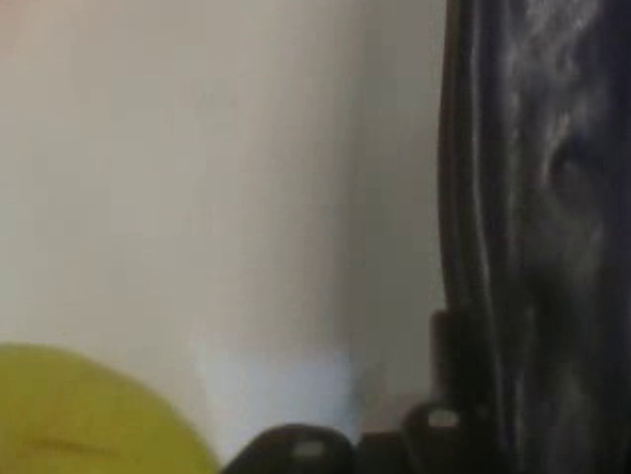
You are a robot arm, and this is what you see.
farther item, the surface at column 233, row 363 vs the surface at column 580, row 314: the surface at column 233, row 363
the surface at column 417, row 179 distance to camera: 10.2 inches
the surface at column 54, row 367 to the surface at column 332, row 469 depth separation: 3.3 inches
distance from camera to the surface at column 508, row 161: 6.7 inches
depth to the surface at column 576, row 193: 6.7 inches
